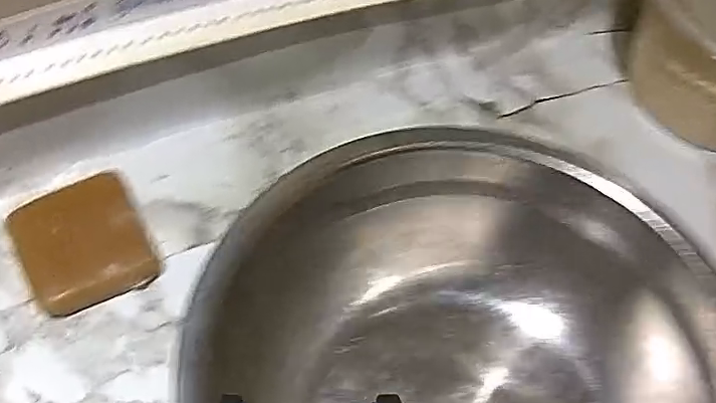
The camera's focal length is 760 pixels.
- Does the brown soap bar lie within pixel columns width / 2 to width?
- no
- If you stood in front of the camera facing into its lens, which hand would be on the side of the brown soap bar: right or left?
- right
